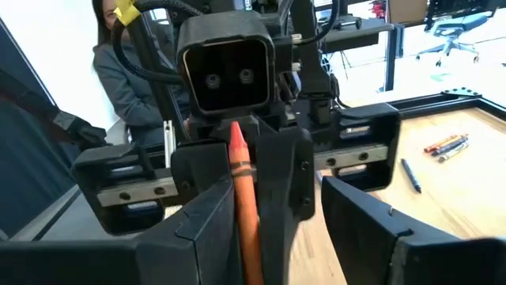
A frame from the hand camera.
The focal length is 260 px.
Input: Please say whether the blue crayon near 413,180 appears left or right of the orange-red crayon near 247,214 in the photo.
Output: Right.
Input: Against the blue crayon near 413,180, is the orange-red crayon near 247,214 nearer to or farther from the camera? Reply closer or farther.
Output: Closer.
